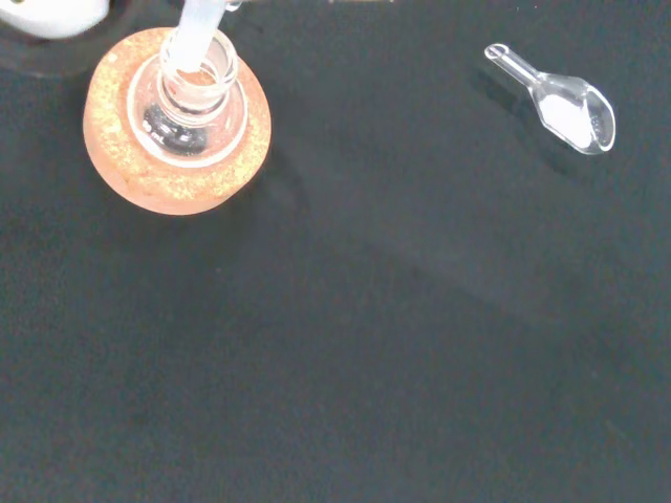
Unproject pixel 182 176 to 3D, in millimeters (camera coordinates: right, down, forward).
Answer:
(-66, -32, 272)

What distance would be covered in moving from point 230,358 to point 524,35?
27.9 cm

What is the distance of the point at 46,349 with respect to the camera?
0.27 meters

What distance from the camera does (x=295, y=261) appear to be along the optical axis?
321 mm

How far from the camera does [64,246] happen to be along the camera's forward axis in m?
0.28

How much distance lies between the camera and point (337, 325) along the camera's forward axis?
325 millimetres

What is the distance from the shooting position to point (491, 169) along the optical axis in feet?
1.27

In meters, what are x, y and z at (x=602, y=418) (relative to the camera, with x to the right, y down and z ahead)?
(0.161, 0.102, 0.395)

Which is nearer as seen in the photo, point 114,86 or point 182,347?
point 114,86

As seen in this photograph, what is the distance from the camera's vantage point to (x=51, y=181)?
27.7cm

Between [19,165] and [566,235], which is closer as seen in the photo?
[19,165]

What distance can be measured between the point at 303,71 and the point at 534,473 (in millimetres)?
257

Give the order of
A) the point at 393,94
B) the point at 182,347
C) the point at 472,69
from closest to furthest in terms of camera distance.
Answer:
1. the point at 182,347
2. the point at 393,94
3. the point at 472,69

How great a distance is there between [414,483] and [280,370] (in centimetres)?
9.4

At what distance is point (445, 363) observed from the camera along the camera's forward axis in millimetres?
351

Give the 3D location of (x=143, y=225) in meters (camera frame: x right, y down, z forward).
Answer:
(-0.088, -0.012, 0.291)

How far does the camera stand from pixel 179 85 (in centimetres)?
23.3

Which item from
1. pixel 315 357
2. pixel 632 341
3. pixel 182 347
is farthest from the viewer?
pixel 632 341

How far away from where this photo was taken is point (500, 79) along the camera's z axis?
39.9cm

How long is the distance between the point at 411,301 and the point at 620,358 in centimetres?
15.7

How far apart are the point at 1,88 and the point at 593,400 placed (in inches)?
14.15

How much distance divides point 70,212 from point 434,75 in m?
0.22
